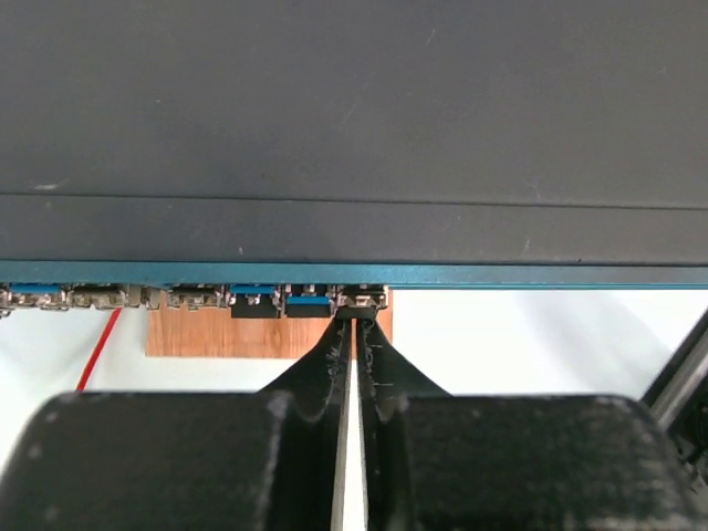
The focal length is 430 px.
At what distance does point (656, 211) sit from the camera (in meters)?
0.117

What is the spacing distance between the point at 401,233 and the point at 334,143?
1.13 inches

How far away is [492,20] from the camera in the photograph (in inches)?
4.73

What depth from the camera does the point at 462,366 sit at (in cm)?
42.3

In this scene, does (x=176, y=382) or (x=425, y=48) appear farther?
(x=176, y=382)

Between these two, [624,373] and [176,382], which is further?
[624,373]

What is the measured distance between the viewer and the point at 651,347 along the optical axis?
456 mm

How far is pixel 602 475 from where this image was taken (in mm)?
31

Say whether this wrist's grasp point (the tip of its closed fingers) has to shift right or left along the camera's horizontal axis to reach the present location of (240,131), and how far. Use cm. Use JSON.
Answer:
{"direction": "left", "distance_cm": 2.8}

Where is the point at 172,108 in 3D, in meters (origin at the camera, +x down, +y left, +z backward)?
(-0.040, 0.047, -0.107)

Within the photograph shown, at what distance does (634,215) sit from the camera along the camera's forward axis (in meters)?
0.116

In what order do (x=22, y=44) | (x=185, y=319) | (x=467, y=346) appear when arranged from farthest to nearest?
(x=467, y=346) > (x=185, y=319) > (x=22, y=44)

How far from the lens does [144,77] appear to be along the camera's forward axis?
108 mm

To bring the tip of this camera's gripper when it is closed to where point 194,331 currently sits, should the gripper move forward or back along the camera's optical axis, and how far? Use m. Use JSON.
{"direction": "forward", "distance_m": 0.228}

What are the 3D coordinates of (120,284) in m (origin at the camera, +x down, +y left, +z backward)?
(0.004, 0.060, -0.108)

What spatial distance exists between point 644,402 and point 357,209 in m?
0.476

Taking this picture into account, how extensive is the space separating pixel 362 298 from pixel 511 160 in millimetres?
54

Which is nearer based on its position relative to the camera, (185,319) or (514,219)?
(514,219)

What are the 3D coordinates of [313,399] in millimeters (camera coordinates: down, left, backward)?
(23, 8, -76)

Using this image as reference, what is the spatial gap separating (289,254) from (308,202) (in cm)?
1.4

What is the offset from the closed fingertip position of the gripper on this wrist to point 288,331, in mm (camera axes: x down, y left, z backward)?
(39, 61, -244)

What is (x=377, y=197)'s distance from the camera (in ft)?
0.360

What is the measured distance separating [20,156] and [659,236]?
0.164 m

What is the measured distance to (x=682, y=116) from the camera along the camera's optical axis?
122 millimetres

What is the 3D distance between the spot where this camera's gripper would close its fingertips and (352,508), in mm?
307

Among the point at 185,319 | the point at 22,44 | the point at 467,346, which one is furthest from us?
the point at 467,346

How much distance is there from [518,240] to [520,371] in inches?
14.13
